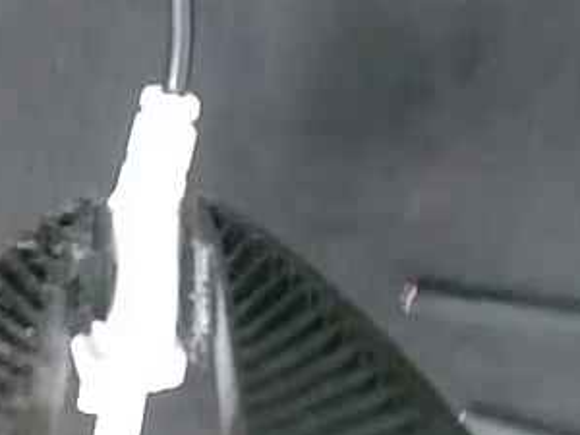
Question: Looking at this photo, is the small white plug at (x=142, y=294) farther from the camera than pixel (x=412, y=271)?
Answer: no

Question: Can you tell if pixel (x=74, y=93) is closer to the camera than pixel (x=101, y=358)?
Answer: no

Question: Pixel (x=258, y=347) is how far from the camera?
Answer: 102 mm

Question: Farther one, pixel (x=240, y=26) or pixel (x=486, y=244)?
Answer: pixel (x=486, y=244)

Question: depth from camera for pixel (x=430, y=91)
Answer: 168 mm

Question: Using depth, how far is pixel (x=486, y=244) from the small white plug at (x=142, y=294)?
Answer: 90 mm

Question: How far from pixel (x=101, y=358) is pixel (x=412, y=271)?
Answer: 87 mm

